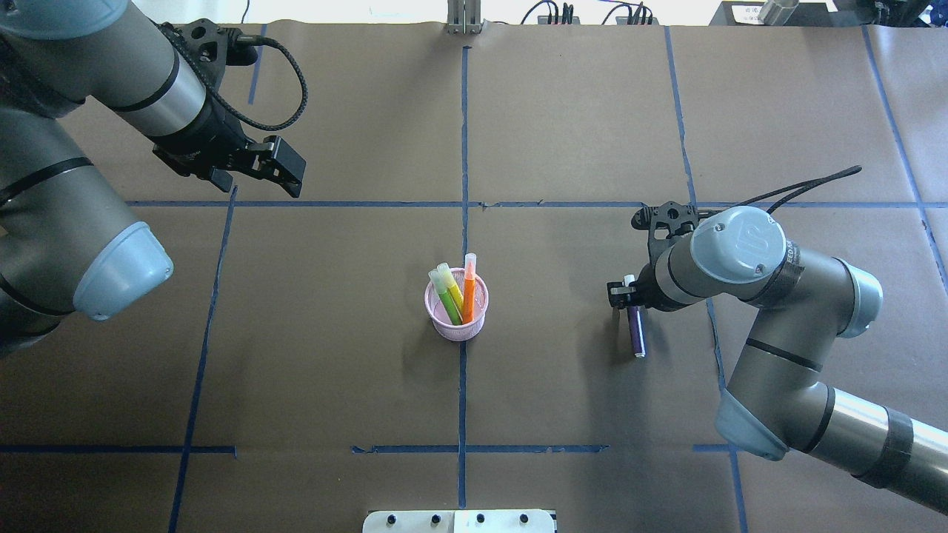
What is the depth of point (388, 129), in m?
0.948
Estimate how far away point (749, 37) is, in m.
1.033
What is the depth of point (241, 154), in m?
0.535
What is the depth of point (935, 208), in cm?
89.9
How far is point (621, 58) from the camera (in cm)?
101.6
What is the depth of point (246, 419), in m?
0.765
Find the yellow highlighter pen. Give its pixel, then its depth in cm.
(449, 279), 75.0 cm
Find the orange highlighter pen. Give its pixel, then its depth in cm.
(469, 275), 74.1 cm
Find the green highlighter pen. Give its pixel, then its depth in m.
(435, 277), 0.736 m
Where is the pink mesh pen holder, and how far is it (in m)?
(458, 274), 0.758 m
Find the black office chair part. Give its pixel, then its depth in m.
(883, 12), 1.170 m
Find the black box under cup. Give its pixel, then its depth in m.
(806, 13), 1.106 m
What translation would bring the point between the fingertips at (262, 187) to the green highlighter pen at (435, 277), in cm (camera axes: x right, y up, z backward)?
20.6, -11.4, -9.7
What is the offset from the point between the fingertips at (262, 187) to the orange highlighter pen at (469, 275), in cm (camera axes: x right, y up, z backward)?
25.3, -11.0, -10.2
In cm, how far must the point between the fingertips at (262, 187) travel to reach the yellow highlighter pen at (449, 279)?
27.7
